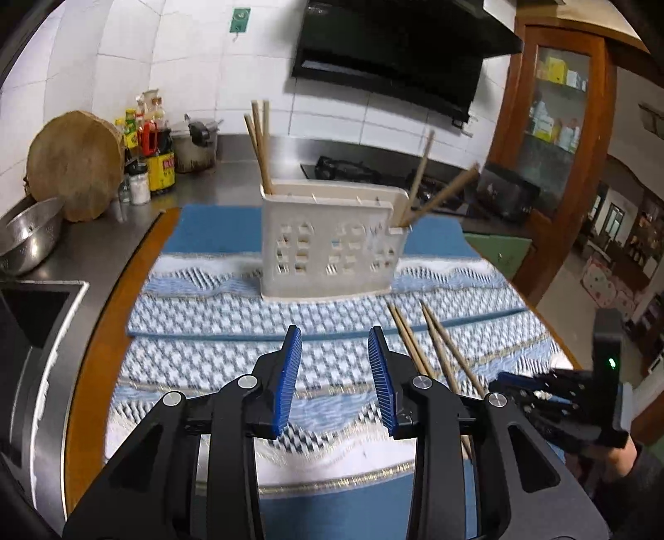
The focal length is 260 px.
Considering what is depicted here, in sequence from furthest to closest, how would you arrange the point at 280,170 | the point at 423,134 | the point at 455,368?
the point at 423,134 → the point at 280,170 → the point at 455,368

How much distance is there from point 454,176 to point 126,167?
1.490 meters

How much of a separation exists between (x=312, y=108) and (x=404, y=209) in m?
0.866

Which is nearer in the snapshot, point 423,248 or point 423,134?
point 423,248

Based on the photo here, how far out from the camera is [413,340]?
309 mm

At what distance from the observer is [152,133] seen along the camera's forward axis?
502 millimetres

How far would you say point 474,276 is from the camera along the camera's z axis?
469mm

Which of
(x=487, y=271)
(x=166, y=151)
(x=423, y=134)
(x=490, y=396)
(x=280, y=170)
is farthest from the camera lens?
(x=423, y=134)

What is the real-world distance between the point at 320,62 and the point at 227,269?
36.80 inches

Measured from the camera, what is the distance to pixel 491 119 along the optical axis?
1122mm

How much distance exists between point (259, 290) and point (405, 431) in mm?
302

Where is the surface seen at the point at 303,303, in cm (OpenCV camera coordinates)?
(-4.2, 4.6, 33.4)

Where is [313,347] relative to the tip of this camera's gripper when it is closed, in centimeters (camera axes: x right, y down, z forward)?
(-2.4, 5.6, 15.2)

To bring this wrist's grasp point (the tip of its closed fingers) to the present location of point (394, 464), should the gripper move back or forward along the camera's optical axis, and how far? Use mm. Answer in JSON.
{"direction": "forward", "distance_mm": 52}

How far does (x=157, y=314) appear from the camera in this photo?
26.4cm

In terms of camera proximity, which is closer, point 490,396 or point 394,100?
point 490,396

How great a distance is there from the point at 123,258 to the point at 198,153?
539 millimetres

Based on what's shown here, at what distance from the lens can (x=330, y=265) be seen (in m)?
0.316

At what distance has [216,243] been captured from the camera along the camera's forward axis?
410 millimetres

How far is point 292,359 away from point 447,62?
1.339m

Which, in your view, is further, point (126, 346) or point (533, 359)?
point (533, 359)

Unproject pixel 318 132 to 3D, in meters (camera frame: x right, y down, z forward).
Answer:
(-0.072, -0.599, 1.013)

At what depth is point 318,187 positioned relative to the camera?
0.313 m

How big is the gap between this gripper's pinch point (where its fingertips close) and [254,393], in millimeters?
64

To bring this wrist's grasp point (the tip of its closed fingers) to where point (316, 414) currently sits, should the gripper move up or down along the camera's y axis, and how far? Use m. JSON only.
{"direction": "down", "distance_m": 0.106}

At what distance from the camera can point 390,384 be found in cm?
8.1

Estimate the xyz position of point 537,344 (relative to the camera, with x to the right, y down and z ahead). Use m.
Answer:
(0.358, 0.134, 0.333)
